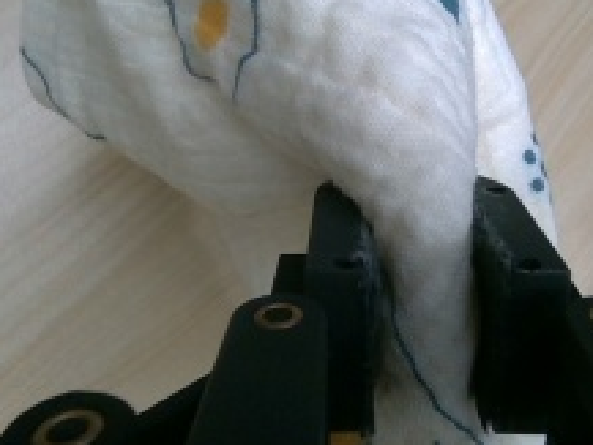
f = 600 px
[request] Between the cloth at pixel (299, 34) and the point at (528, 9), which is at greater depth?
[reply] point at (528, 9)
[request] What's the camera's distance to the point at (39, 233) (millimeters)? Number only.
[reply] 209
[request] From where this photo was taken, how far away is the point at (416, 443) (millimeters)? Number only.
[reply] 92
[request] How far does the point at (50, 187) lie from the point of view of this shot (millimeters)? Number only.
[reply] 212
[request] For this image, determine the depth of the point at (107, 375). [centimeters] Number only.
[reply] 20.9
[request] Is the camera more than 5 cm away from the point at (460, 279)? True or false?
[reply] True
